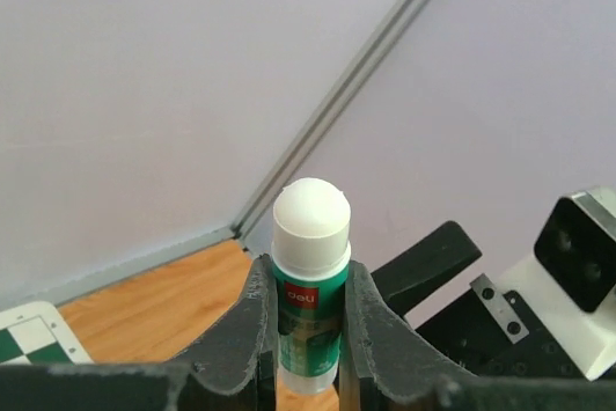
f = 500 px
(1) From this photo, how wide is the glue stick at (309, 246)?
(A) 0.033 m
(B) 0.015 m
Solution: B
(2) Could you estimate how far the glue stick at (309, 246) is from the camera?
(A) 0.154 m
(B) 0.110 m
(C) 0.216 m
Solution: B
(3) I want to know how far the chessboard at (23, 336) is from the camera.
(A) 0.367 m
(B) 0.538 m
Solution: B
